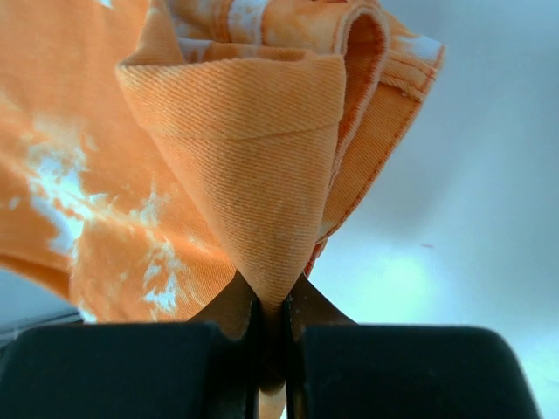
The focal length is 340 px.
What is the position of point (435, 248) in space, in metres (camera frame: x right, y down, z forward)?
(0.124, 0.030, 0.268)

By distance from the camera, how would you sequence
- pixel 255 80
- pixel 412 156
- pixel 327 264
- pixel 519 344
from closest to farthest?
pixel 255 80 → pixel 519 344 → pixel 412 156 → pixel 327 264

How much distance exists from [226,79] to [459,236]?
240 millimetres

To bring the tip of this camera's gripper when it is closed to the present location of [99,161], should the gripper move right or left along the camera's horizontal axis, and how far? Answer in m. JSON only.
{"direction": "left", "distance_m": 0.110}

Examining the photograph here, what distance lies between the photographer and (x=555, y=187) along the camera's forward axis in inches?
8.31

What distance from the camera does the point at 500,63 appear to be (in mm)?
221

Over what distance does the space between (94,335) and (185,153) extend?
0.184ft

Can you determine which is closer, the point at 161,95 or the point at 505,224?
the point at 161,95

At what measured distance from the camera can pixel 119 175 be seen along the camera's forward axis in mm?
208

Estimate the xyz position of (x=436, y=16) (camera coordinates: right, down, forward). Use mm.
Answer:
(114, -140, 243)

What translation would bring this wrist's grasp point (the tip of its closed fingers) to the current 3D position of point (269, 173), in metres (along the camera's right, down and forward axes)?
(0.000, -0.029, -0.069)

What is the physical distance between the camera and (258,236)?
8.6 centimetres

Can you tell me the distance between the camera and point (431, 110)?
26.2 cm

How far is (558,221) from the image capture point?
212 millimetres

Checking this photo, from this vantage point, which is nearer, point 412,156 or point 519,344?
point 519,344

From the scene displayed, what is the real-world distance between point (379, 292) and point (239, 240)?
0.248 meters

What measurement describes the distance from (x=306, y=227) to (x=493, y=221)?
0.208 metres

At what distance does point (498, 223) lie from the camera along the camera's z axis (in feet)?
0.771

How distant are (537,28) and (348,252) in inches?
8.40

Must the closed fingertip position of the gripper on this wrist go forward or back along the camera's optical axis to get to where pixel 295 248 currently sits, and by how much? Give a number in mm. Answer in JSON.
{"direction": "back", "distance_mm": 61}

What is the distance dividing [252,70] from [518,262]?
239 mm

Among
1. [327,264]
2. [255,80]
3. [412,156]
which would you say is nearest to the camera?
[255,80]

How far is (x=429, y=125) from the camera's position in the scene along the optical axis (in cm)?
26.4

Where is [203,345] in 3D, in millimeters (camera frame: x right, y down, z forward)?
(-7, 13, 33)

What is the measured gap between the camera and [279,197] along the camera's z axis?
82mm

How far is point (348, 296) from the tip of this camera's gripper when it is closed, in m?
0.203
